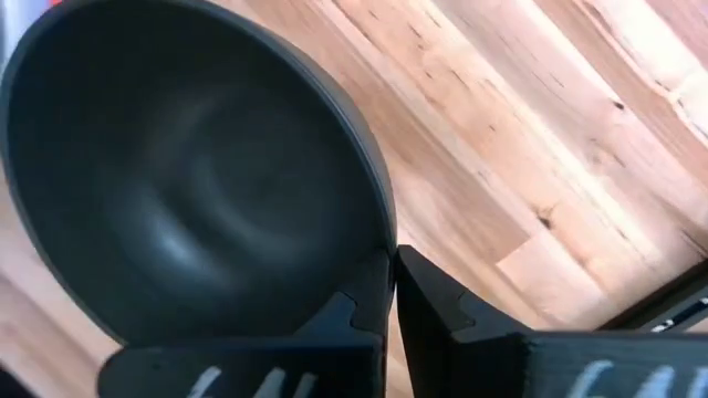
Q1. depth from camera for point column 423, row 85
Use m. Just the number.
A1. 0.253

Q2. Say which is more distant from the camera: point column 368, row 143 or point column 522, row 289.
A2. point column 522, row 289

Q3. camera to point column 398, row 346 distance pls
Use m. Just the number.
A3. 0.301

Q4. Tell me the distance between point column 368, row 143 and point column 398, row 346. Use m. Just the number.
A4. 0.243

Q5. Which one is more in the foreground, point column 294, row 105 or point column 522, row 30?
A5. point column 294, row 105

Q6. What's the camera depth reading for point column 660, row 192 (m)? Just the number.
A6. 0.243

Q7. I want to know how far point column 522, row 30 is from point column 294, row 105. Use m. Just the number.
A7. 0.181

